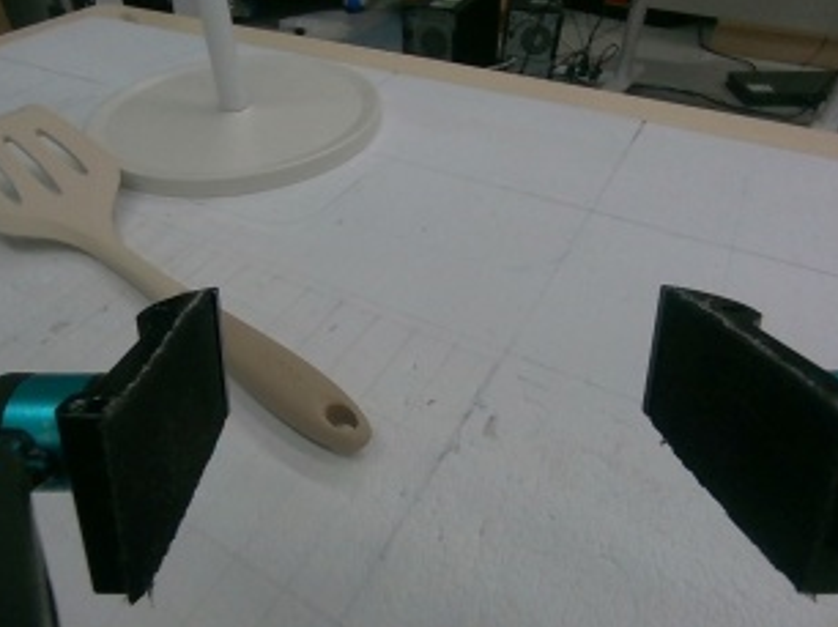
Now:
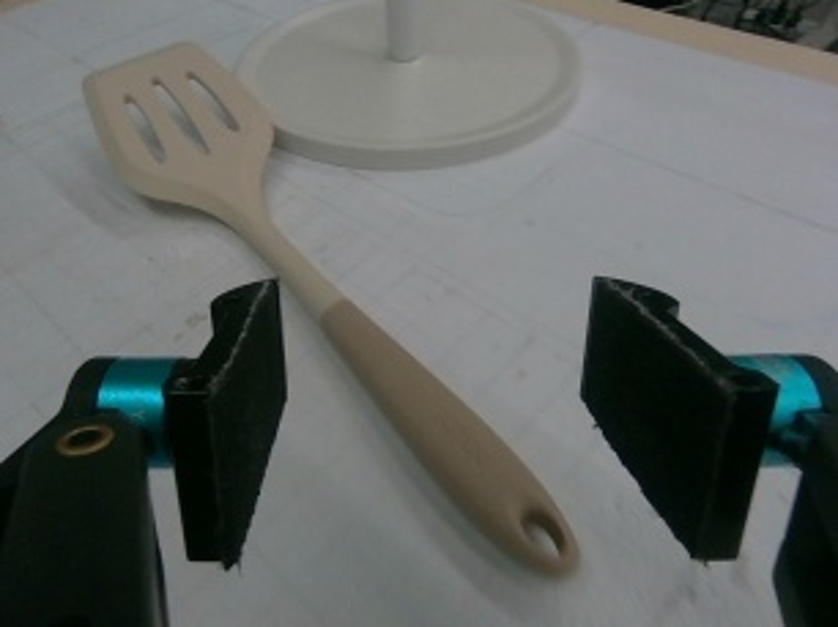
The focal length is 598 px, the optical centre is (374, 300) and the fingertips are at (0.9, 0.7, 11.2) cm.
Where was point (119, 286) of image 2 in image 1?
out of view
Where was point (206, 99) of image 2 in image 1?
[56, 151]
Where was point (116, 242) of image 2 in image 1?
out of view
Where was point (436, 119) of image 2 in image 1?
[262, 153]
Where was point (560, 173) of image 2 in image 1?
[365, 185]
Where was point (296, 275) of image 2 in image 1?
[148, 282]
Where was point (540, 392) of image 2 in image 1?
[348, 337]
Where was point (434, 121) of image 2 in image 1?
[259, 155]
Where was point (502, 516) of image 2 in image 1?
[313, 414]
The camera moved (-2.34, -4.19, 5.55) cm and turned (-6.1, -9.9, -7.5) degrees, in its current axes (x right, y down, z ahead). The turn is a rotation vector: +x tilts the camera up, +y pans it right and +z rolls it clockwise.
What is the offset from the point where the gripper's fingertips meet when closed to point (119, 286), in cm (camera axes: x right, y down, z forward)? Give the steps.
In image 1: out of view, so can't triangulate
Depth by eye ≈ 25.5 cm
Right of the camera = (x − centre x) × depth ÷ focal length = (119 − 374) × 25.5 ÷ 598 = -10.9 cm
Down from the camera = (y − centre y) × depth ÷ focal length = (286 − 300) × 25.5 ÷ 598 = -0.6 cm
Offset = (right, down, depth) − fingertips = (-10.9, -0.6, 25.5) − (0.9, 0.7, 11.2) = (-11.8, -1.3, 14.3) cm
If I closed now, would that point be between the fingertips? no
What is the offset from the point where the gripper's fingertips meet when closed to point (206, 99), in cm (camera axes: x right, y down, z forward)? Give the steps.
In image 1: (56, 151)
Lens distortion: small
With the camera's turn undone = (56, 151) rotated by (6.1, 9.9, 7.5) degrees = (195, 62)
Disparity in y = 62 − 99 = -37 px
Pixels from centre = 62 − 300 = -238 px
Depth = (focal length × move down − pixels from centre × move ahead) ÷ disparity = (598 × (-4.19) − (-238) × 5.55) ÷ (-37) = (-2505.62 − (-1320.9)) ÷ (-37) = -1184.72 ÷ (-37) = 32.0 cm
Right of the camera = (x − centre x) × depth ÷ focal length = (206 − 374) × 32.0 ÷ 598 = -9.0 cm
Down from the camera = (y − centre y) × depth ÷ focal length = (99 − 300) × 32.0 ÷ 598 = -10.8 cm
Offset = (right, down, depth) − fingertips = (-9.0, -10.8, 32.0) − (0.9, 0.7, 11.2) = (-9.9, -11.5, 20.8) cm
If I closed now, would that point be between the fingertips? no
